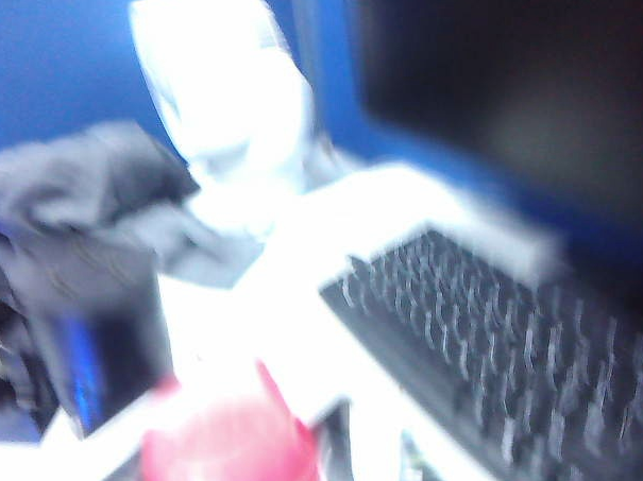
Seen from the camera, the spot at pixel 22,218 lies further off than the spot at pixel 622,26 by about 28 cm.
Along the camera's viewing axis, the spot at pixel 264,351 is 42 cm out.
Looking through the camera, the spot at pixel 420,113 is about 40 cm away.
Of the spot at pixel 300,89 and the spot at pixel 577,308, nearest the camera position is the spot at pixel 577,308.
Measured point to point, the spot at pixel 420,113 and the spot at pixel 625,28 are 18 cm apart.
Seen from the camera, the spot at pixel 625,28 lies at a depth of 24 cm.
